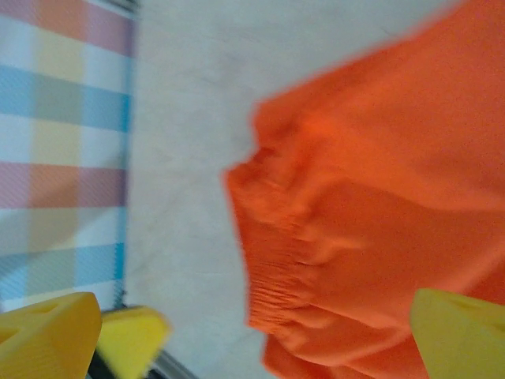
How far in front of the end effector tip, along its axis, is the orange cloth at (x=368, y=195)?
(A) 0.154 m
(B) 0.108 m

A

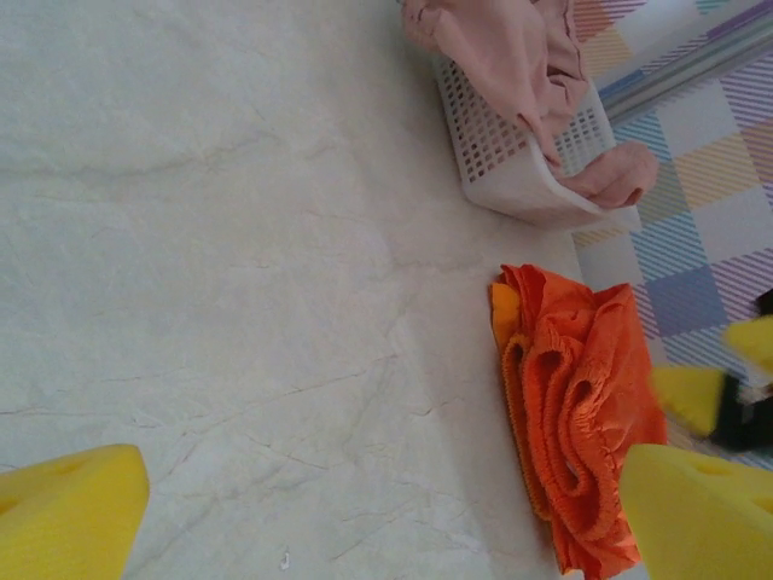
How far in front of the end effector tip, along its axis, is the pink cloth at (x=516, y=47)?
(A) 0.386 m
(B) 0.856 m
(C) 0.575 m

A

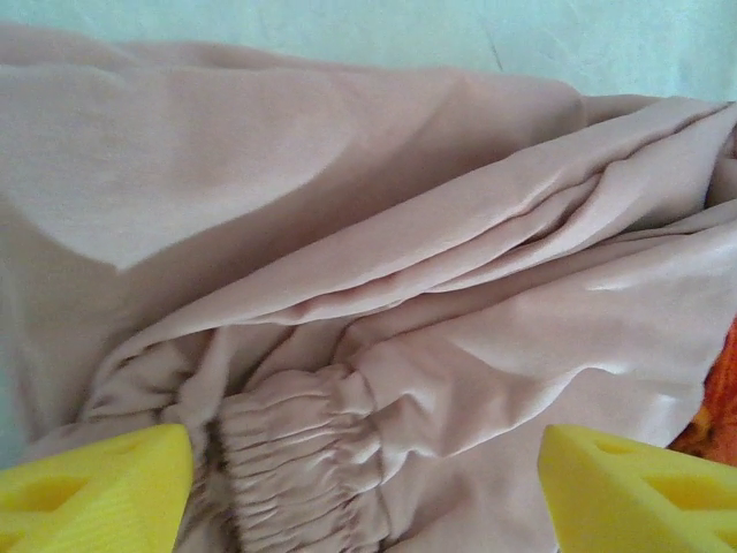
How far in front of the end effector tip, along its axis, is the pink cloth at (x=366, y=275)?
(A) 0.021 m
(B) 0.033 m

B

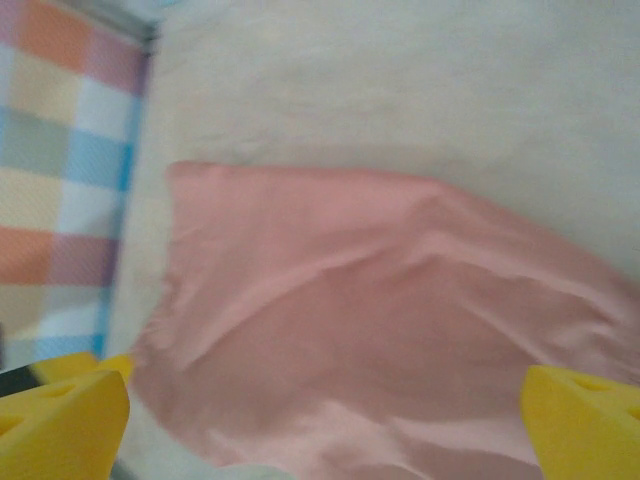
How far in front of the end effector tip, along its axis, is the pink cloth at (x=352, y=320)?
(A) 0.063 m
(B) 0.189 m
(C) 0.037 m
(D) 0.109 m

B

